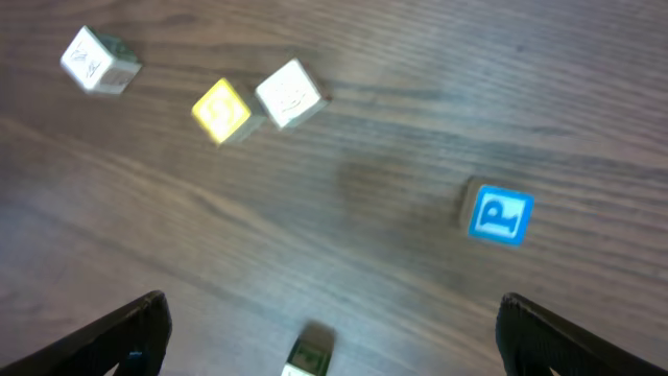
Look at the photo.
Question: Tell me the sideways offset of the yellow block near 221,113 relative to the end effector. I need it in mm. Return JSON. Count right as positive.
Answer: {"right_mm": -69}

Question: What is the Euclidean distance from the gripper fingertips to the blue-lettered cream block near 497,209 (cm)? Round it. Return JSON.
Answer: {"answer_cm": 13}

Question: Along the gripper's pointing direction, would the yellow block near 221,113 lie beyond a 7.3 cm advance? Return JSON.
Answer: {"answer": true}

